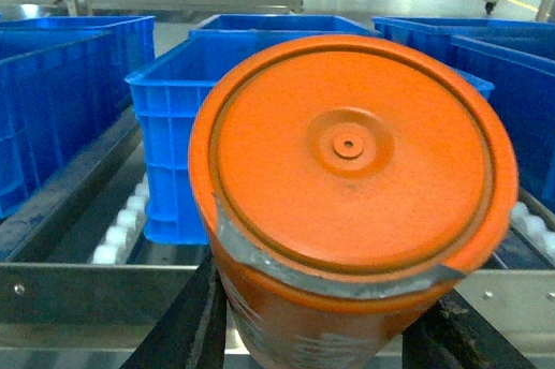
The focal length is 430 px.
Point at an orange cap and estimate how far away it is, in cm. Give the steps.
Position in the image: (347, 151)
Edges: (190, 158), (513, 158)
Apparent size = 513 − 190 = 323 px
True size ≈ 4.8 cm
Distance = focal length × true size / apparent size = 430 × 4.8 / 323 = 6.4 cm
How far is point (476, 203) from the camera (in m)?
0.062
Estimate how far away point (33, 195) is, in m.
0.470
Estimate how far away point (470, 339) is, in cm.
7.0
